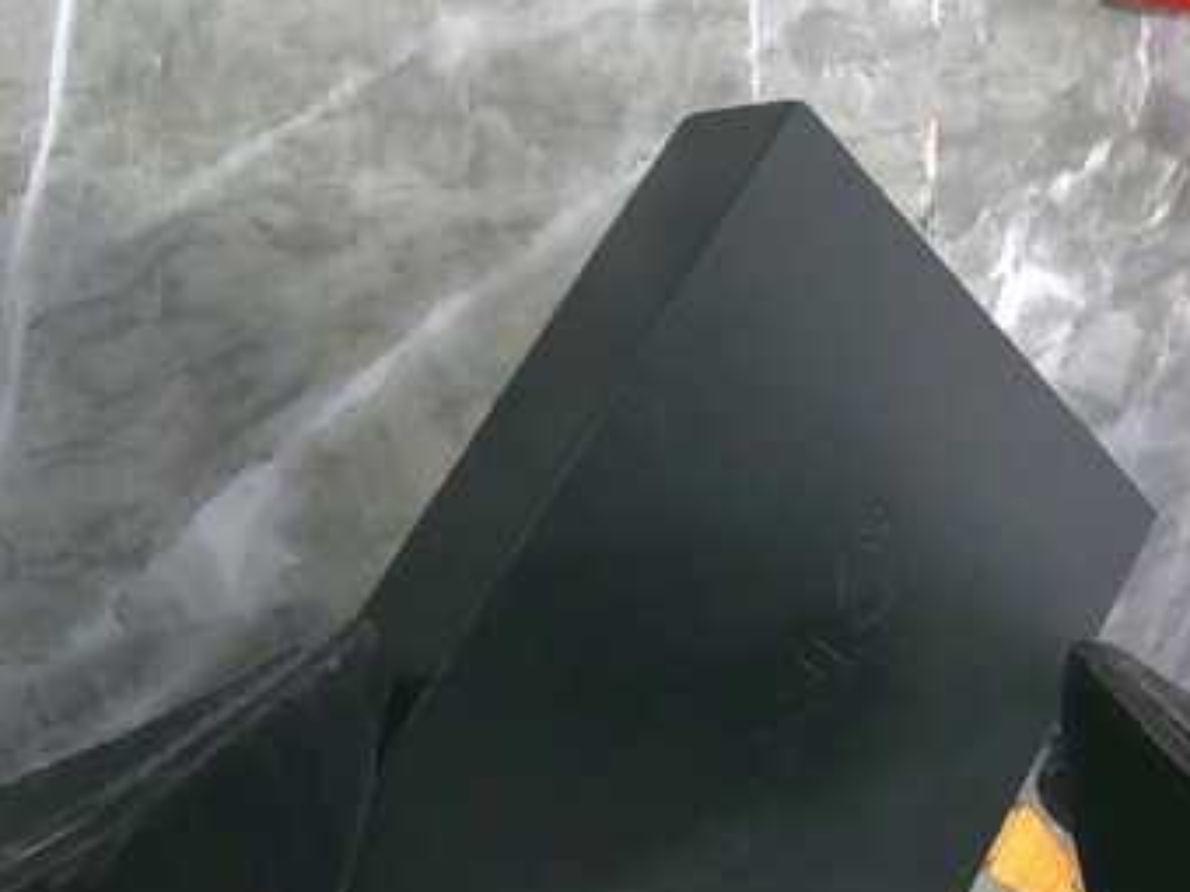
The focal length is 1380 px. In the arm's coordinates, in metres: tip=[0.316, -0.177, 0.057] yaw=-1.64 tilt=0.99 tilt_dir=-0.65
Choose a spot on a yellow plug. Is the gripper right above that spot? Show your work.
Yellow plug: at (1030, 862)
Spot straight below the gripper: (664, 652)
Gap right in the picture: about 0.088 m
Gap up in the picture: about -0.051 m
Picture right, in the arm's axes = (cos(yaw), sin(yaw)) = (cos(-1.64), sin(-1.64)) = (-0.069, -0.998)
Picture up, in the arm's axes = (-sin(yaw), cos(yaw)) = (0.998, -0.069)
Move = gap right * picture right + gap up * picture up = 0.088 * (-0.069, -0.998) + (-0.051) * (0.998, -0.069) = (-0.057, -0.084) m
Goal = tip + move = (0.316, -0.177) + (-0.057, -0.084) = (0.259, -0.261) m
Distance to move = sqrt((-0.057)^2 + (-0.084)^2) = 0.102 m
Lined up (within 0.02 m)? 0.102 >= 0.02, so no
